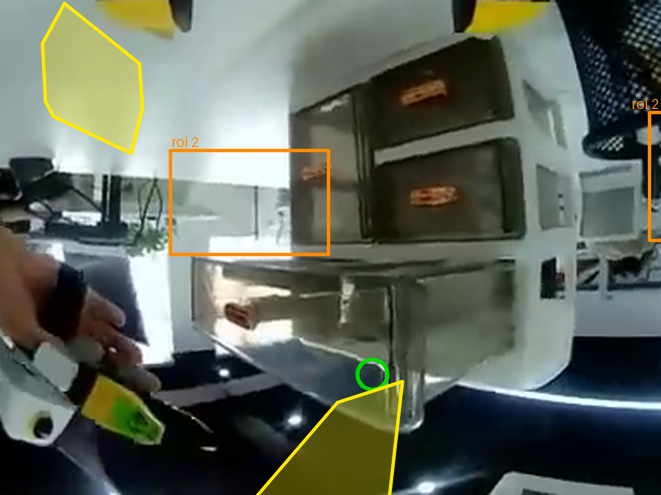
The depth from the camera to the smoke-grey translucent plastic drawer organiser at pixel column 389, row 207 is 259 millimetres.
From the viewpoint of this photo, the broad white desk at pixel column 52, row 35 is 155 millimetres away.
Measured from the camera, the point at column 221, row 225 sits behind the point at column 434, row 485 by 2206 millimetres.
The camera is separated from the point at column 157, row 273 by 4099 millimetres.
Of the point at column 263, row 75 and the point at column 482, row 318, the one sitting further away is the point at column 263, row 75.
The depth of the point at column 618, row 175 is 1579 millimetres.
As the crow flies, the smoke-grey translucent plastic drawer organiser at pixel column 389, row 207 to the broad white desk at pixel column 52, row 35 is 269 millimetres.
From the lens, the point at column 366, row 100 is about 267 millimetres away.
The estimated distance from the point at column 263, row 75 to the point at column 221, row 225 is 4493 millimetres.
